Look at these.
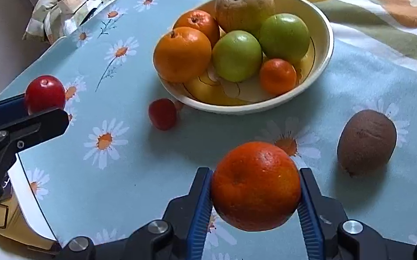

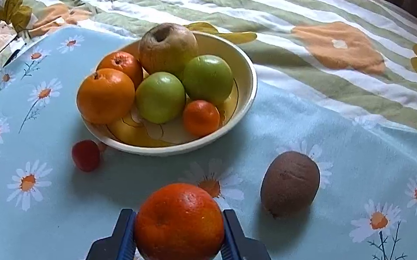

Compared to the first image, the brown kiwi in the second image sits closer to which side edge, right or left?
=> left
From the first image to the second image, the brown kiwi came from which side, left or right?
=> right
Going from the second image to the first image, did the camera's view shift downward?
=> yes
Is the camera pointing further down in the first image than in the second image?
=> yes
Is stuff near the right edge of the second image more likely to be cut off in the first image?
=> yes
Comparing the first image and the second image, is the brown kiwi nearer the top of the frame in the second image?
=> no
